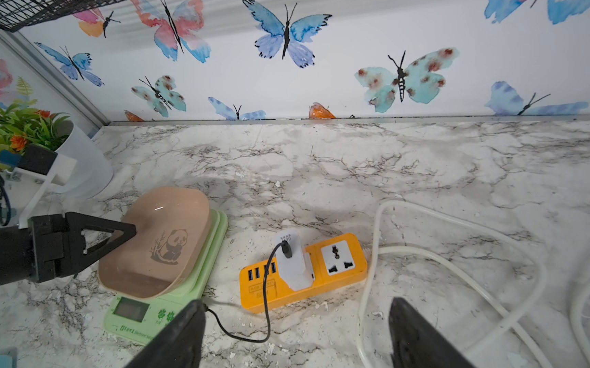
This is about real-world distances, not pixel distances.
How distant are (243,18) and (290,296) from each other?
0.41 metres

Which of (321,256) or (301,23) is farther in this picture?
(301,23)

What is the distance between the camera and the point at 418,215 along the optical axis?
32.4 centimetres

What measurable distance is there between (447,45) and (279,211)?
344mm

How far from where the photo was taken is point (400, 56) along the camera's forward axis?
372mm

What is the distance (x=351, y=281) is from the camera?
0.28m

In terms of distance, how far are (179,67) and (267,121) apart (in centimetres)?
21.5

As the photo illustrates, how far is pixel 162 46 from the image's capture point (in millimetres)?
454

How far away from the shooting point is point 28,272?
22.8 centimetres

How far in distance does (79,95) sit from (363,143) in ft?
2.49

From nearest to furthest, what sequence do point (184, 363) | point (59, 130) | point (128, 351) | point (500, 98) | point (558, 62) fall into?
point (184, 363) → point (128, 351) → point (558, 62) → point (500, 98) → point (59, 130)

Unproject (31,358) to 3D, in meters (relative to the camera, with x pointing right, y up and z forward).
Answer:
(-0.377, -0.233, 0.321)

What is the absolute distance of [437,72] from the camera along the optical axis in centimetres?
37.6

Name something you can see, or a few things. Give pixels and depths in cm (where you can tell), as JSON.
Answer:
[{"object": "black cable", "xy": [266, 300]}, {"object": "white charger", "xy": [294, 259], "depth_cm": 24.2}, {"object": "electronic scale", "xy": [159, 312], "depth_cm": 32.0}, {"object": "orange power strip", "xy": [318, 268], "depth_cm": 28.2}]

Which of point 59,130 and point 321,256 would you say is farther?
point 59,130

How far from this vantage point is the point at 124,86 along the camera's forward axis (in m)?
0.56

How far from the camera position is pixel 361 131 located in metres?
0.43

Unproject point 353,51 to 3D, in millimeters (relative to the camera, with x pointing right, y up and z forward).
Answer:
(96, 206, 383)
